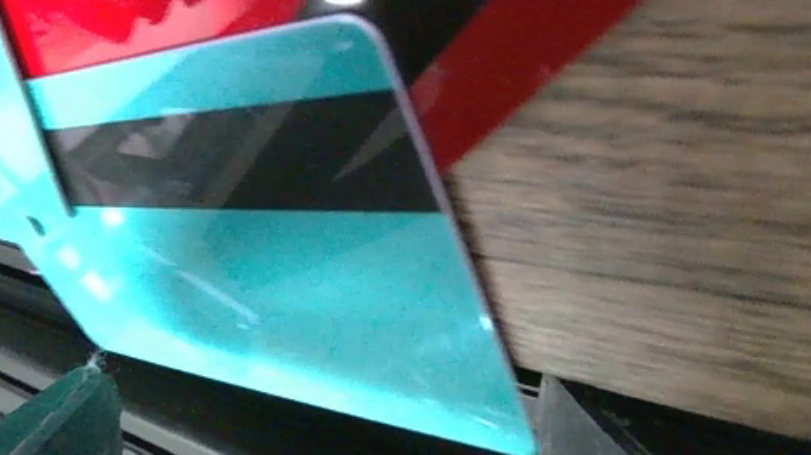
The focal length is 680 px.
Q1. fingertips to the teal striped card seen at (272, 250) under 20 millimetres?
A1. no

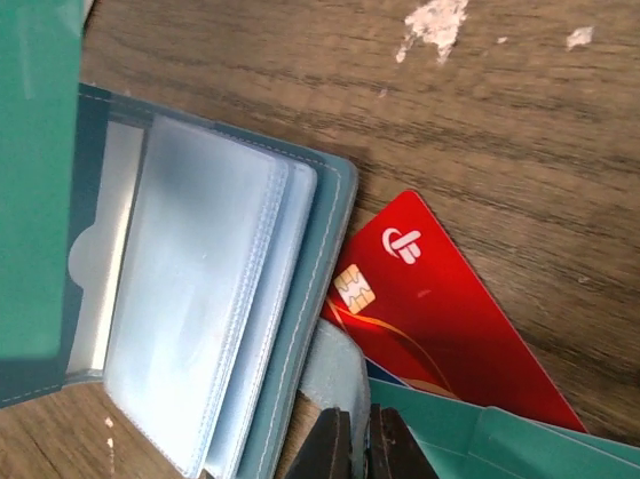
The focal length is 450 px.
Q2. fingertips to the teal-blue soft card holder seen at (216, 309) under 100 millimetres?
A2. yes

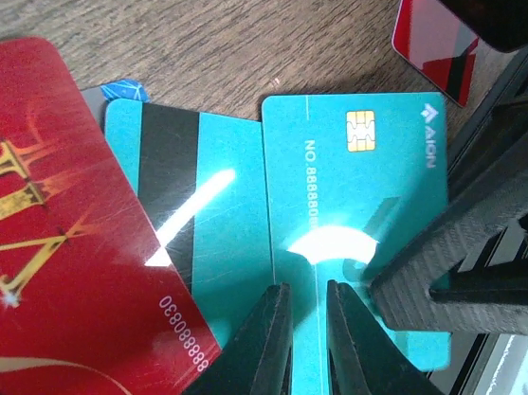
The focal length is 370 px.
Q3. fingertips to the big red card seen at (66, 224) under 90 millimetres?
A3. yes

